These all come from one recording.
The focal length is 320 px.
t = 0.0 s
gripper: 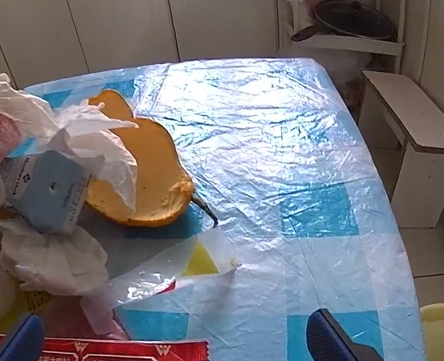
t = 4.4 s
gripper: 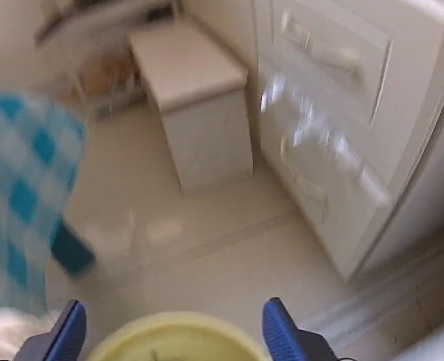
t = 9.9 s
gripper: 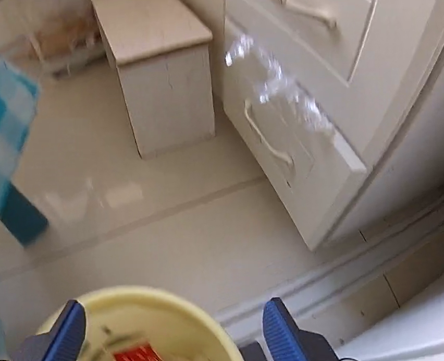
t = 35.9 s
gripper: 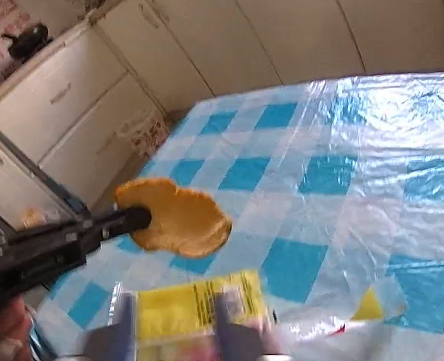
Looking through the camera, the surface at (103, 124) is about 147 centimeters away.
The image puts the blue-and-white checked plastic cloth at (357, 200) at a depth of 27 centimeters.
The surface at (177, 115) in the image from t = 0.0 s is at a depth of 35 centimeters.
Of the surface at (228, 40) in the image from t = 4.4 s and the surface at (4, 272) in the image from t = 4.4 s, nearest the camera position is the surface at (4, 272) in the image from t = 4.4 s.
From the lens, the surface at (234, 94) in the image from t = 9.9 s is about 56 centimeters away.
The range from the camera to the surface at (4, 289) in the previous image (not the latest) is 50 centimeters.
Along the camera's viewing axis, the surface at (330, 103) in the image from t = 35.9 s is 41 centimeters out.
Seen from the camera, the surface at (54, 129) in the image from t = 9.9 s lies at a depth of 74 centimeters.
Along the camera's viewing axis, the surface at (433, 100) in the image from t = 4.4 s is 24 centimeters out.
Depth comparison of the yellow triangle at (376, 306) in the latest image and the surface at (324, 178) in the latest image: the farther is the surface at (324, 178) in the latest image.
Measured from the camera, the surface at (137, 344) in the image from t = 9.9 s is 38 centimeters away.
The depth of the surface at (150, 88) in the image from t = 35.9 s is 165 centimeters.
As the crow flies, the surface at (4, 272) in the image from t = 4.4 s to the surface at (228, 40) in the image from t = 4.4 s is 59 centimeters.
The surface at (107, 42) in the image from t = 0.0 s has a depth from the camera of 108 centimeters.
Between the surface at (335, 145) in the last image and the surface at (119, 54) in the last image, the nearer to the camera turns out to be the surface at (335, 145) in the last image.
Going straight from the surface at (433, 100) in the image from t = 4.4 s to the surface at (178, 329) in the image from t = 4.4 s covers 35 centimeters.
